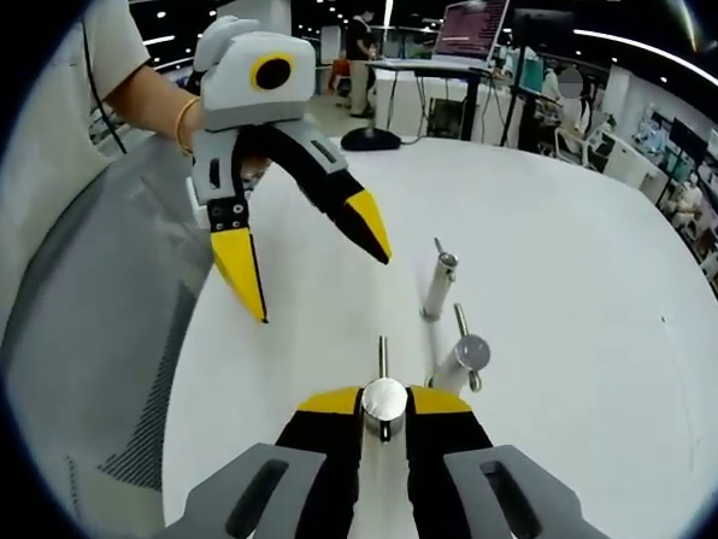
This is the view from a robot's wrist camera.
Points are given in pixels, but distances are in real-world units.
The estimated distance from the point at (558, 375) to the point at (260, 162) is 11.8 in.
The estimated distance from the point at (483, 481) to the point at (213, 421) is 7.1 in.
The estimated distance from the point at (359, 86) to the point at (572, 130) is 110.3 in.
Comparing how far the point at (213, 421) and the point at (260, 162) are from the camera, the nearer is the point at (213, 421).
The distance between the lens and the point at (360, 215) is 6.1 in.
